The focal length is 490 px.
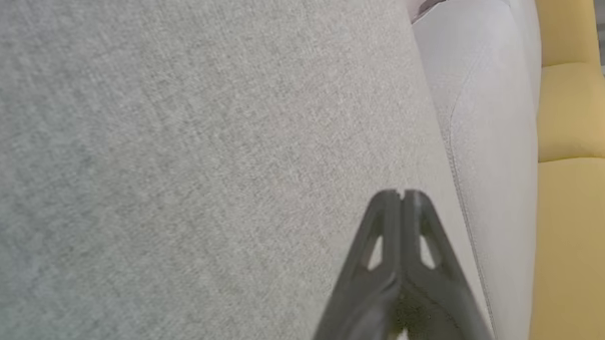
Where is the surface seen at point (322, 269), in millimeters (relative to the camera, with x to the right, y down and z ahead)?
(9, 44, 218)

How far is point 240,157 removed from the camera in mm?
186

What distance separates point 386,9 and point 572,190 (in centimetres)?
130.7

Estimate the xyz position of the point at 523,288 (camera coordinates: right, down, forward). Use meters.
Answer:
(0.401, 0.218, 0.839)

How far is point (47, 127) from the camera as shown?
133mm

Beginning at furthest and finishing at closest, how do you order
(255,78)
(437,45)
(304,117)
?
(437,45), (304,117), (255,78)

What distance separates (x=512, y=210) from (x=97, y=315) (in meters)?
0.784

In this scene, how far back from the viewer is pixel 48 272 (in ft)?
0.426

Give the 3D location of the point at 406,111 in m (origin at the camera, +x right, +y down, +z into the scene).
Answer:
(0.074, -0.042, 0.343)

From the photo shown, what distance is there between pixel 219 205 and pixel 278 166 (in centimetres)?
3.6

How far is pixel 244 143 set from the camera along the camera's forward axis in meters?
0.189

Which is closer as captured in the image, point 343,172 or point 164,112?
point 164,112

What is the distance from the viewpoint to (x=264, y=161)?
0.196 metres

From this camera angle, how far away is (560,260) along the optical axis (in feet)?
3.671

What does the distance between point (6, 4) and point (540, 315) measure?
3.577 feet

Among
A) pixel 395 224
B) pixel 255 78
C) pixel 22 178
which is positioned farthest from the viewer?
pixel 255 78

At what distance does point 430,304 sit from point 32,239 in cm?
10.0

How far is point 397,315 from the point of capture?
7.4 cm

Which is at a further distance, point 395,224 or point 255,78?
point 255,78

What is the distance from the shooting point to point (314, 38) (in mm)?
241

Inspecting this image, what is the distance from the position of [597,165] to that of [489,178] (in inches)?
40.52

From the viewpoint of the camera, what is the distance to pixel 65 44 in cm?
13.9

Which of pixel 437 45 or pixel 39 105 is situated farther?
pixel 437 45
